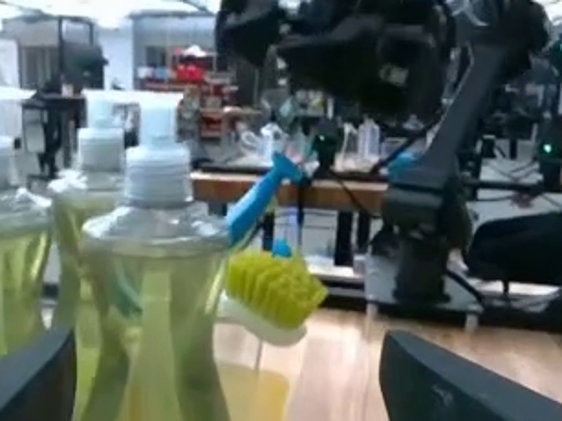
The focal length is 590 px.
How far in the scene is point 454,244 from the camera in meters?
0.712

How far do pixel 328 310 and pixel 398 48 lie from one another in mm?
331

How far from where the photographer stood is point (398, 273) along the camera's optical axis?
73.8 centimetres

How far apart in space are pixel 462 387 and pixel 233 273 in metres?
0.297

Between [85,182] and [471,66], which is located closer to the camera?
[85,182]

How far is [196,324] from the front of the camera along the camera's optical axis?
25.0cm

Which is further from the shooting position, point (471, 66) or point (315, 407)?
point (471, 66)

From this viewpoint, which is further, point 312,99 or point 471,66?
point 471,66

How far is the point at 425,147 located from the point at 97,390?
21.34 inches

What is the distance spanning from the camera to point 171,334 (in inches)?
9.56

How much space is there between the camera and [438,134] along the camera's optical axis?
2.336 ft

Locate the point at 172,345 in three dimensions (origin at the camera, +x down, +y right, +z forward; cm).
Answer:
(5.7, -4.6, 24.4)

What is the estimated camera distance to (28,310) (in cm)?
27.7

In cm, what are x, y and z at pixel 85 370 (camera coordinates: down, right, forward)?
(7.3, -8.9, 25.7)

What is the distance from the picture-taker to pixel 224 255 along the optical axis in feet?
0.826

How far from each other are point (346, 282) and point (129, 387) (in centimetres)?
52.8

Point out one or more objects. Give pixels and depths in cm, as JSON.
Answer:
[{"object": "bottles", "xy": [138, 326], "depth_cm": 23.9}]

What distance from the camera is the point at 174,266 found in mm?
234
